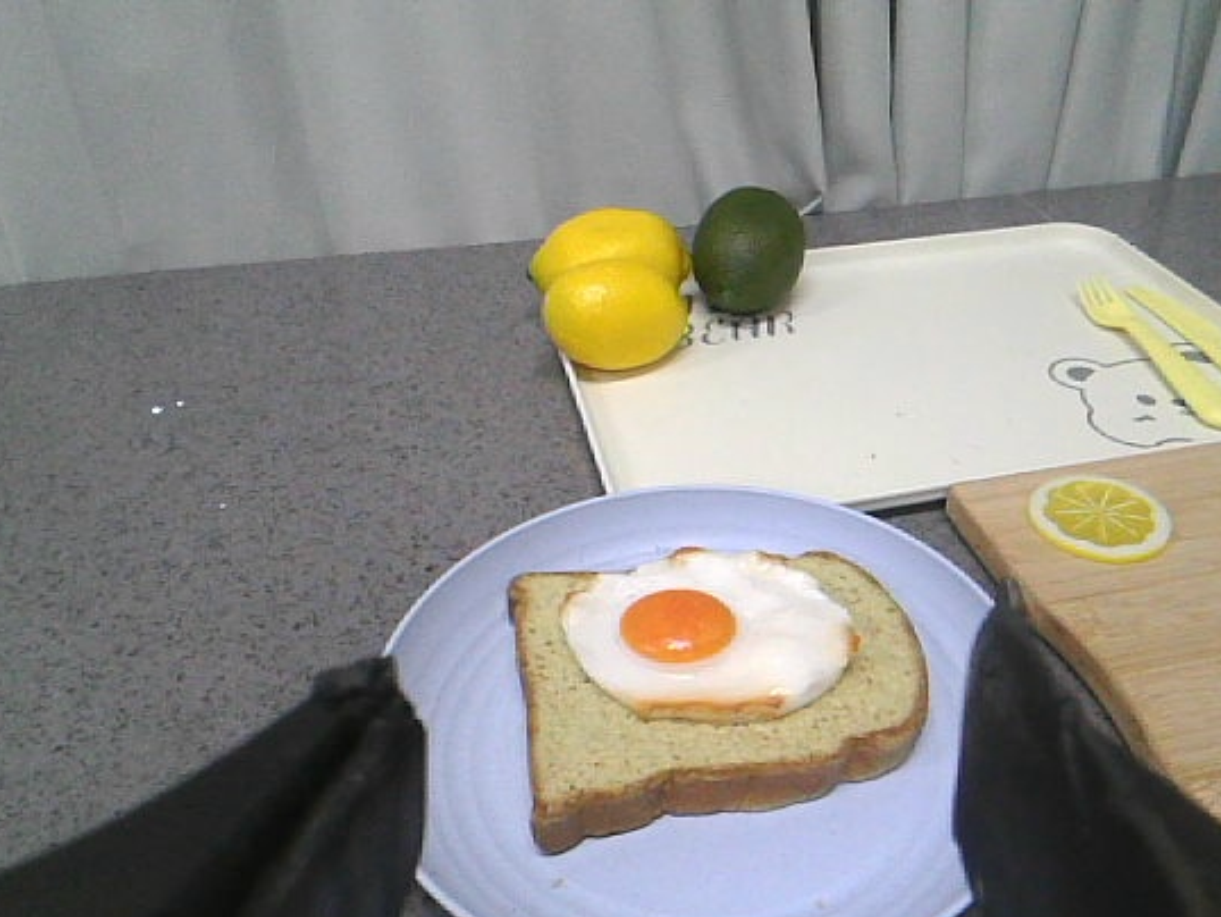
1. Pick the farther one: the plate @ [725, 906] or the lime @ [750, 228]. Reply in plain English.
The lime is further away.
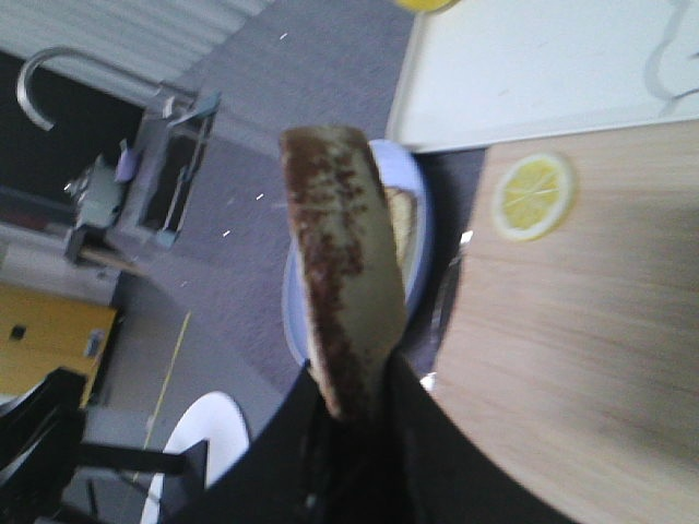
2. Pick the farther one: the bread @ [339, 207] or the light blue plate @ [399, 171]. Reply in plain English.
The light blue plate is further away.
